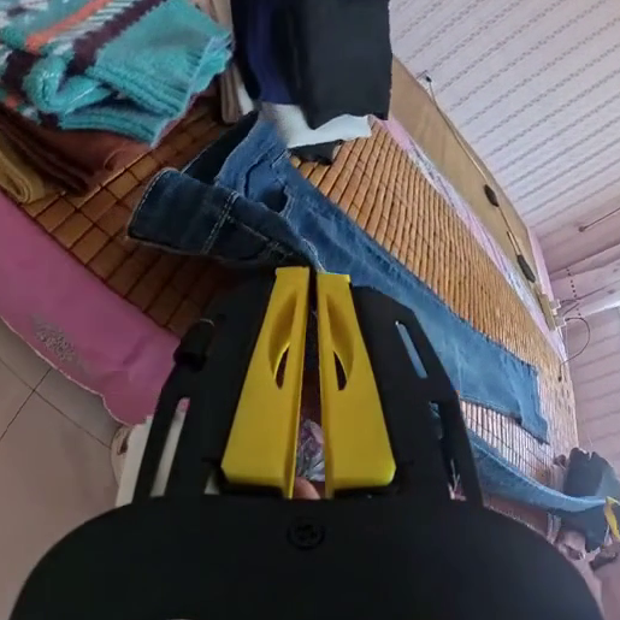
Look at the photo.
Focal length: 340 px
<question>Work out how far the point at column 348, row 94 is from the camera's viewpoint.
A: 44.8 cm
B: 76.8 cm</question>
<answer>A</answer>
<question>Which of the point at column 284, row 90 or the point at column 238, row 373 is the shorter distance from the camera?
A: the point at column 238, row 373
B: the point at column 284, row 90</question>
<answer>A</answer>
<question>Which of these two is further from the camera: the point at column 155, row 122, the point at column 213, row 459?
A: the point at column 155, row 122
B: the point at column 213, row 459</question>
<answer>A</answer>
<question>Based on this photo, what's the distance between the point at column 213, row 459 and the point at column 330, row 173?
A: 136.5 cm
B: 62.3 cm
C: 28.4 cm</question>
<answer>B</answer>
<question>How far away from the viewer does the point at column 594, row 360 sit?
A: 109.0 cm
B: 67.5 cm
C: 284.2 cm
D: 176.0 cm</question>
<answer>D</answer>
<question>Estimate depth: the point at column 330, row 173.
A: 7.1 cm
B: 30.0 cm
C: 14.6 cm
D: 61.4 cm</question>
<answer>D</answer>
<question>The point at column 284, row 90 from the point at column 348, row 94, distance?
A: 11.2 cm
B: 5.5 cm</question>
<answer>A</answer>
